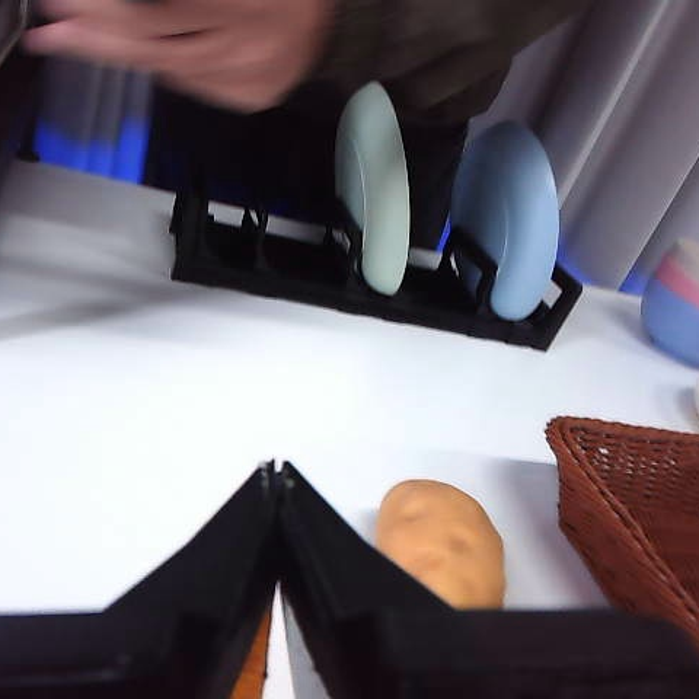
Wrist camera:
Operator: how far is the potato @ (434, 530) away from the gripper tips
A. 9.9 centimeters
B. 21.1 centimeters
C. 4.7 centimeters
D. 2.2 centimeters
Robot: B
